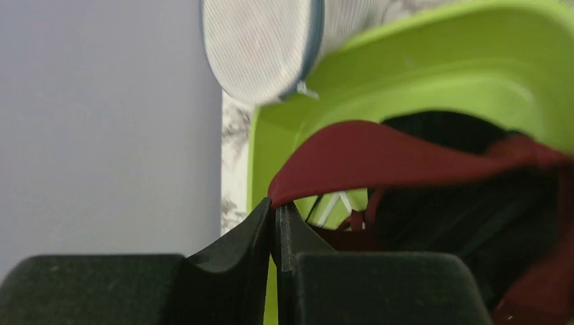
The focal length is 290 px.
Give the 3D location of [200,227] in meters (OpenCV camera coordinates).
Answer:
(-0.154, 0.106, 0.504)

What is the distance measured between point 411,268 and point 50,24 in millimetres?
514

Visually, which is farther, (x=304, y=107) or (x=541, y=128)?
(x=304, y=107)

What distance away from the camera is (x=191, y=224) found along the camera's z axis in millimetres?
493

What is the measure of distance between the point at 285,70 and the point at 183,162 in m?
0.31

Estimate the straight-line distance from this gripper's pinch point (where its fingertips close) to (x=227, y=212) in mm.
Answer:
344

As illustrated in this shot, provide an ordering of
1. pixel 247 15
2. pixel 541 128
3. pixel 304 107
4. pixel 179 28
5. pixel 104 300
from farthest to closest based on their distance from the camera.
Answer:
pixel 179 28
pixel 304 107
pixel 247 15
pixel 541 128
pixel 104 300

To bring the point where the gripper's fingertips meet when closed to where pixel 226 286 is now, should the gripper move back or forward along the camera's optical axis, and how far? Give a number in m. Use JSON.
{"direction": "back", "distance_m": 0.104}

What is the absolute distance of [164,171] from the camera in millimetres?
469

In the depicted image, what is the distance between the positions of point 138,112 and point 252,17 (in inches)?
10.84

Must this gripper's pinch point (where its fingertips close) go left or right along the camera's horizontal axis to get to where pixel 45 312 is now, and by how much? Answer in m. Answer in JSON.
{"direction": "left", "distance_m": 0.017}

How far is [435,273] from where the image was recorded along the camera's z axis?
32mm

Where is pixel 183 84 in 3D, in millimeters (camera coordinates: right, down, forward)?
(-188, -144, 516)

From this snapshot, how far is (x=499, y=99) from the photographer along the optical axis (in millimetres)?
242

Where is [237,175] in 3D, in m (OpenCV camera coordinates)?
(-0.084, 0.014, 0.468)

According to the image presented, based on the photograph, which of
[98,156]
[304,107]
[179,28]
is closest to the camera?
[304,107]

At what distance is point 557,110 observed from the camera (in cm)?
19.3

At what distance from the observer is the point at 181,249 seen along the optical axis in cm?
47.3

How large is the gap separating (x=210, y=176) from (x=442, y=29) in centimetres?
42.1

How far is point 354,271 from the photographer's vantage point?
0.106ft

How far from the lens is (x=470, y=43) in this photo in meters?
0.22

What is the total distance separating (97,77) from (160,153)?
0.14 metres

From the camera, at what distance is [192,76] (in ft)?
1.75

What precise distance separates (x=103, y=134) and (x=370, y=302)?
0.47 metres

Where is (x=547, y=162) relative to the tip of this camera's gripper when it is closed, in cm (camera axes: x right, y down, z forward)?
(16.2, -2.1, 2.4)

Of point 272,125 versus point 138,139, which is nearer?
point 272,125

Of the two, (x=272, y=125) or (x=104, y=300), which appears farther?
(x=272, y=125)
